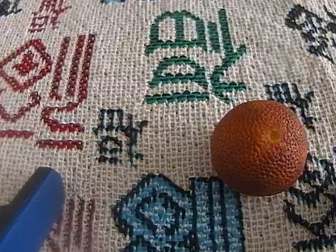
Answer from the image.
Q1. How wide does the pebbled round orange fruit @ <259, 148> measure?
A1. About 31 millimetres.

